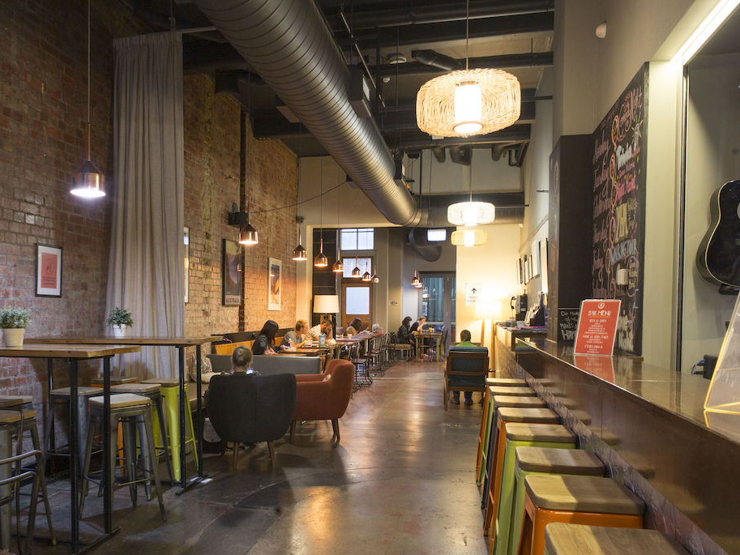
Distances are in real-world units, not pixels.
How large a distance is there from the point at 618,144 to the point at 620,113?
190mm

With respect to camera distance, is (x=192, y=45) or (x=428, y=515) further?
(x=192, y=45)

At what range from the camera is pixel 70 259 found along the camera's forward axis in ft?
15.8

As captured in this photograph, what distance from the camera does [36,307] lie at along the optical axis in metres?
4.35

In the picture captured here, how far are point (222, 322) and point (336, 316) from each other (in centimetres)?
827

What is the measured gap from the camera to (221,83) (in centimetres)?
768

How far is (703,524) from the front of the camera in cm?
129

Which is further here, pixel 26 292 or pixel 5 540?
pixel 26 292

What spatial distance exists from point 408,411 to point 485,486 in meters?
3.74

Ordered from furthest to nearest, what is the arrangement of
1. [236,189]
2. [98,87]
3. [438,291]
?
[438,291] → [236,189] → [98,87]

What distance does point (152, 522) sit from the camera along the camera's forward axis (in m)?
3.36

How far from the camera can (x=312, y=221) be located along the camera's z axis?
12.6 meters

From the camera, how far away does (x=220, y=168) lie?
8.18m

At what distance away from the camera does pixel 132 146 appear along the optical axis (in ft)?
17.2

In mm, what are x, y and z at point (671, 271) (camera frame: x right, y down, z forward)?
(1627, -18, 3450)

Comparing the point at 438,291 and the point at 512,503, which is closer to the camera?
the point at 512,503

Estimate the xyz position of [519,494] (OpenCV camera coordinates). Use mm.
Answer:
(555, 823, 2210)

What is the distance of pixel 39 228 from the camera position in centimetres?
446

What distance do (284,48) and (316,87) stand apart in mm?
787

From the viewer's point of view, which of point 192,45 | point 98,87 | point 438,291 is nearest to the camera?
point 98,87

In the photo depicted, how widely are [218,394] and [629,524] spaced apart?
3376 millimetres

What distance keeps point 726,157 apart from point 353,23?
165 inches

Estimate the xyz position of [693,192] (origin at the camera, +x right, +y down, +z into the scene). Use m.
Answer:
(1.69, -0.43, 3.40)
